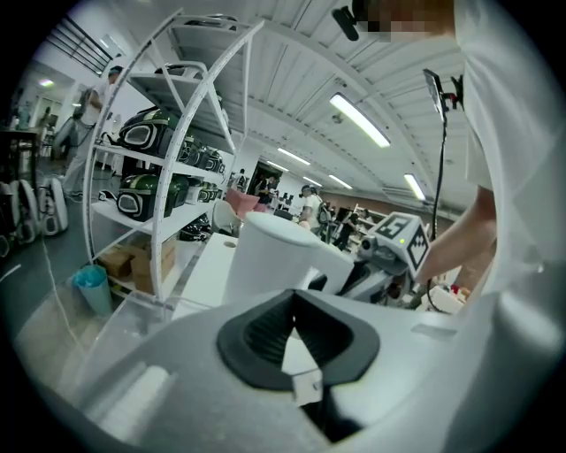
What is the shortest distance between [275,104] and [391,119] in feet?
7.66

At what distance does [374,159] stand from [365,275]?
3.95 m

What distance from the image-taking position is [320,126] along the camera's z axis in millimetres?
2656

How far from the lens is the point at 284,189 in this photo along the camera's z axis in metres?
5.29

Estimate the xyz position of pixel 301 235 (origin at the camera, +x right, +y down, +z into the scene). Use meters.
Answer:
(0.016, 0.017, 0.193)

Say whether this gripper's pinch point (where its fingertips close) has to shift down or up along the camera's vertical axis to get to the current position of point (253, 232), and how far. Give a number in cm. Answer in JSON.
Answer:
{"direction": "up", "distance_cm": 4.3}

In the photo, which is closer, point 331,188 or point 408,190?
point 408,190

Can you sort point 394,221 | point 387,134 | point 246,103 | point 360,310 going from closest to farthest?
1. point 360,310
2. point 394,221
3. point 246,103
4. point 387,134

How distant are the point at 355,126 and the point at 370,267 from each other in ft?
9.95

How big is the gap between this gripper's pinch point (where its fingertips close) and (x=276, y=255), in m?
0.07

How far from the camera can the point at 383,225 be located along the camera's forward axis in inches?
8.08

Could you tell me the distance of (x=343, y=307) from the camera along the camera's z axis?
7.2 cm

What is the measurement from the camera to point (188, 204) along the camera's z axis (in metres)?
1.17

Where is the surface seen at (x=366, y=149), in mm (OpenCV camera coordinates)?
(1849, -1822, 2718)

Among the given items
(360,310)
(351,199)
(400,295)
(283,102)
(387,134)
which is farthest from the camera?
(351,199)

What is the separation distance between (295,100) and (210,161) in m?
2.10

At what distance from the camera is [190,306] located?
229 millimetres

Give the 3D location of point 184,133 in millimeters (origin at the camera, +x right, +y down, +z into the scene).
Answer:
(-468, -406, 432)

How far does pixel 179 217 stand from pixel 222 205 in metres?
0.46

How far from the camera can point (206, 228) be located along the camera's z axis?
174.6 cm

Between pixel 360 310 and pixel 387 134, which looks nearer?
pixel 360 310

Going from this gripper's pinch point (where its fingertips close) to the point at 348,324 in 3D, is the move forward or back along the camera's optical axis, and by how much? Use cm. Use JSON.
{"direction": "back", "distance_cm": 5.4}

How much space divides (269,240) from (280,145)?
5.13 meters

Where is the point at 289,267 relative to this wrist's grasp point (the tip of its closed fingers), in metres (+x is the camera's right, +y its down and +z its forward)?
(-0.008, 0.006, 0.068)

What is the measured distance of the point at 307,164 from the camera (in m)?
4.56

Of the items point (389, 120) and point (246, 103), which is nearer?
point (246, 103)

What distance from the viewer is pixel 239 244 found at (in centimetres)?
19.7
